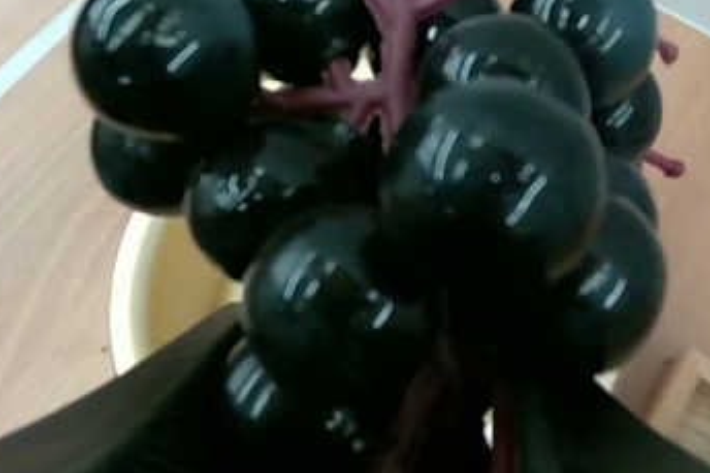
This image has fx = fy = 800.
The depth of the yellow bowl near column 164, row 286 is twenty-seven centimetres.
